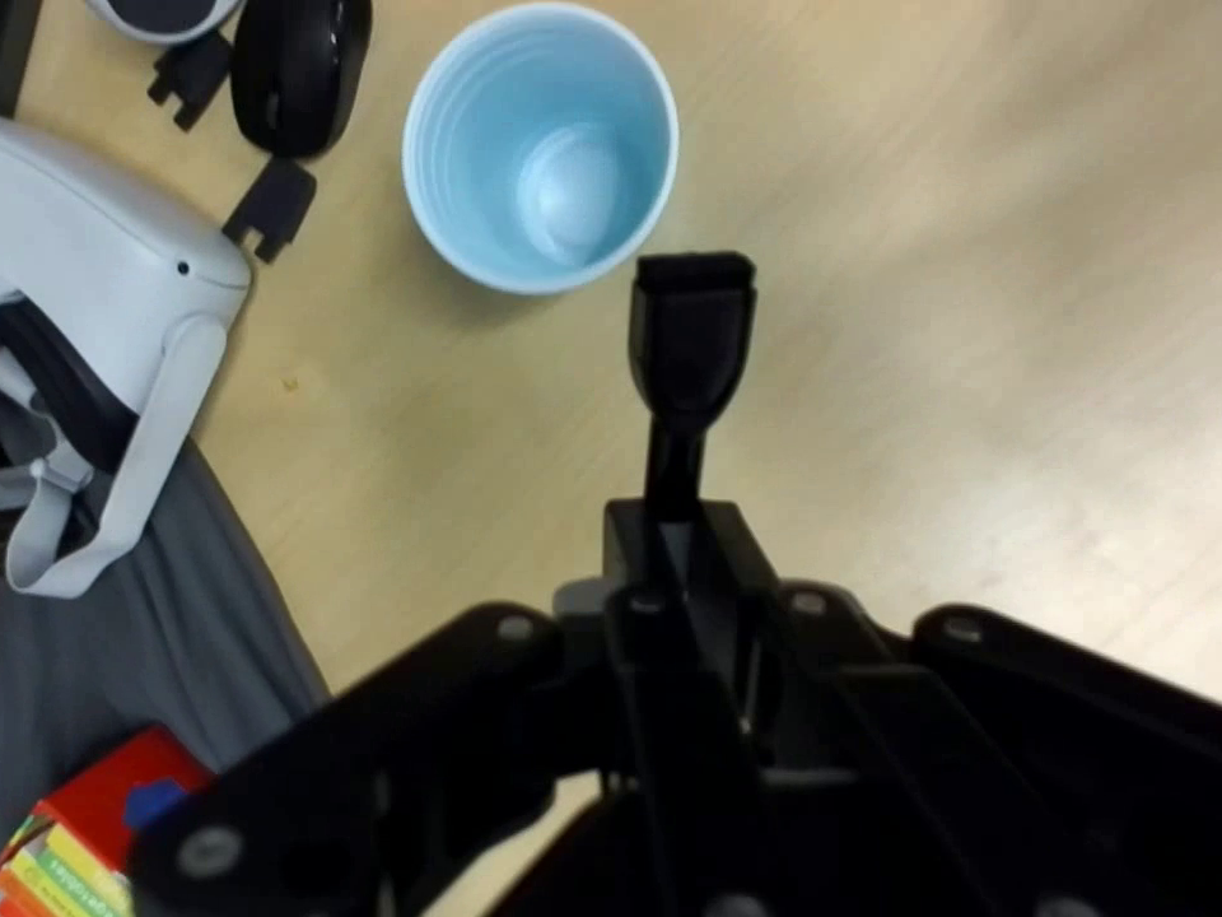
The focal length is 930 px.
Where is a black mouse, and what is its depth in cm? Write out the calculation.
Position in the image: (303, 36)
Edges: (232, 78), (358, 78)
Span in the image = 358 − 232 = 126 px
Physical span ≈ 5.9 cm
Distance from the camera = focal length × physical span ÷ span in the image = 930 × 5.9 ÷ 126 = 43.5 cm
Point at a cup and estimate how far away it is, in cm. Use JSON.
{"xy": [540, 131], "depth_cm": 41.0}
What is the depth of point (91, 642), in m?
0.506
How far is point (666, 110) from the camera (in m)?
0.310
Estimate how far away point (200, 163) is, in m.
0.474
